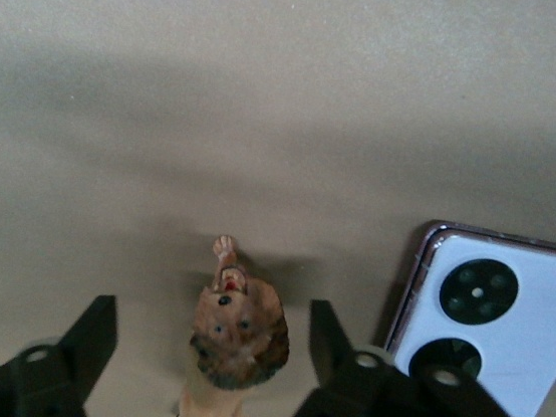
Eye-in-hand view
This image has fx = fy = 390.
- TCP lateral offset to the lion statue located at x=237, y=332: 0.4 in to the right
